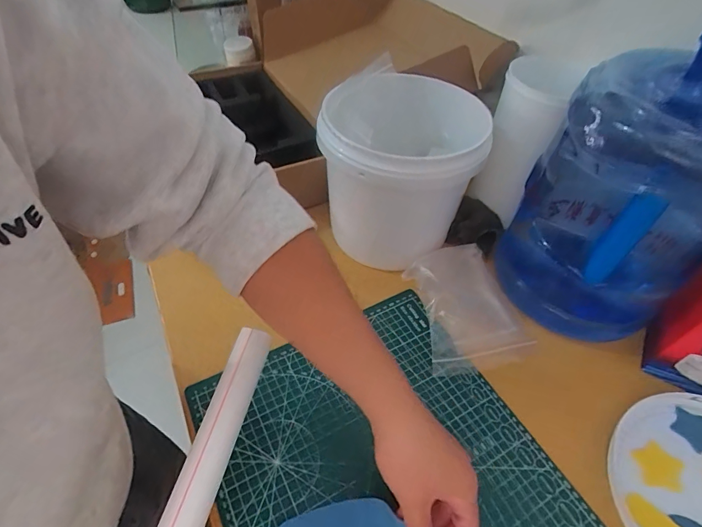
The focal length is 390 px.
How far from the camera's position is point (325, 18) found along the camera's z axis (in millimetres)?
732

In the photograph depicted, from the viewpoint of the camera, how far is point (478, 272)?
19.28 inches

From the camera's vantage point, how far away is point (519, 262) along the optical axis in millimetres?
516

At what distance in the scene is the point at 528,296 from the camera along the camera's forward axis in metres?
0.512

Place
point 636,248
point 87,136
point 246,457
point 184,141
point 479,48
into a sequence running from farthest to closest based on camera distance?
point 479,48, point 636,248, point 246,457, point 184,141, point 87,136

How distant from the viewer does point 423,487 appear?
288mm

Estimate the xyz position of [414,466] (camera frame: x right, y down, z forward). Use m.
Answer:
(0.047, 0.150, 0.287)

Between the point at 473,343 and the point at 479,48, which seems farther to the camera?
the point at 479,48

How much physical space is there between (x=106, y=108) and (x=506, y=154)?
0.512 m

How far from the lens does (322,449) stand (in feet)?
1.258

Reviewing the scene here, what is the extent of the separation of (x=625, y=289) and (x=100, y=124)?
0.525m

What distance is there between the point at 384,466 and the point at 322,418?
122 millimetres

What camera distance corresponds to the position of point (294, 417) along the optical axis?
0.401 metres

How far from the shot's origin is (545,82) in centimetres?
55.2

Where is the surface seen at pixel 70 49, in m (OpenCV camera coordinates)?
(-0.132, -0.101, 0.183)

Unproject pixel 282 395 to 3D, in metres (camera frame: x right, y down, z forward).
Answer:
(-0.074, 0.142, 0.415)

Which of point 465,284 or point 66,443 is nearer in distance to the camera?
point 66,443

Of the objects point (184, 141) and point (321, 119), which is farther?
point (321, 119)

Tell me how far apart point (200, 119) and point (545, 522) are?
0.435 m

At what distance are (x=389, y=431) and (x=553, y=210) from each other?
0.388 m

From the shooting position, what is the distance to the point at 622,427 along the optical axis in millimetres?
405

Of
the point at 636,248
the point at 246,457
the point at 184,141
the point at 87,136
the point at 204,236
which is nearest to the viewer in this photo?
the point at 87,136

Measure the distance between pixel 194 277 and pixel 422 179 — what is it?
29.9 cm
